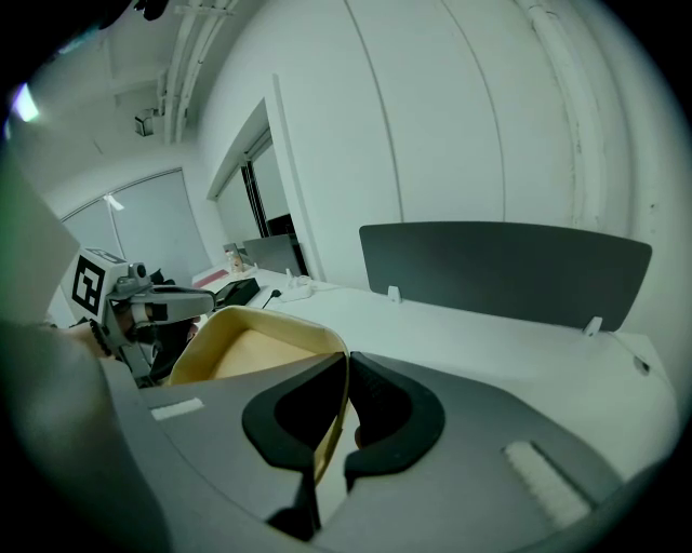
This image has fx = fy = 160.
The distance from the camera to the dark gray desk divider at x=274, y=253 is 936mm.
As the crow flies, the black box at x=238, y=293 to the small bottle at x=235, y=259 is 564mm.
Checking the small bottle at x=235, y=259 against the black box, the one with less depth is the black box.
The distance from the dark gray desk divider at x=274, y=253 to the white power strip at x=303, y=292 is 413mm.
